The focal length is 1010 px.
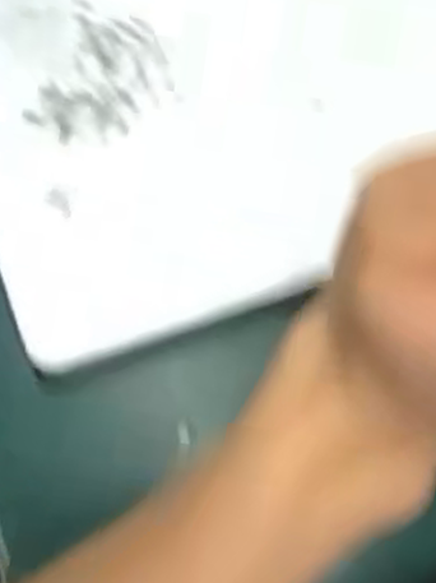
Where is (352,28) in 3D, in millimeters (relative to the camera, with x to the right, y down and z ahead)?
(53, -104, 393)

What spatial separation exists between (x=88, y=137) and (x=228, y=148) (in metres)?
0.05

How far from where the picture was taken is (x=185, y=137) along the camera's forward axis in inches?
15.16

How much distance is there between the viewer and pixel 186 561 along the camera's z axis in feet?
0.97

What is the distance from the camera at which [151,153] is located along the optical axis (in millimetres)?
383

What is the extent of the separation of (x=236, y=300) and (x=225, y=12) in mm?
118

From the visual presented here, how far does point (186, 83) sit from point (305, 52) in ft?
0.16

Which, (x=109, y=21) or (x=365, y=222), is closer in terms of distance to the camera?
(x=365, y=222)

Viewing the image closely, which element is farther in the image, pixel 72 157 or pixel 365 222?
pixel 72 157

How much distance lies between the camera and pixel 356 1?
0.40 meters

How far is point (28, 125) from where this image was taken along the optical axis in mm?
383

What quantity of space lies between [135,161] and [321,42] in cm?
8.8

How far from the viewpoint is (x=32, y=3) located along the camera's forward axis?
1.288 feet

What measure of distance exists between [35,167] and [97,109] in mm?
33

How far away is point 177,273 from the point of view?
367 mm

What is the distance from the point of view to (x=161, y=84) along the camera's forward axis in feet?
1.27

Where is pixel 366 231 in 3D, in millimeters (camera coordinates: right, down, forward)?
(33, -13, 222)

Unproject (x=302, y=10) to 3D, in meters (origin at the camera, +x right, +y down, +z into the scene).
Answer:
(0.034, -0.111, 0.395)

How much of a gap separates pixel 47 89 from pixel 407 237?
21.6cm

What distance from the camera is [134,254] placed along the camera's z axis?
0.37m
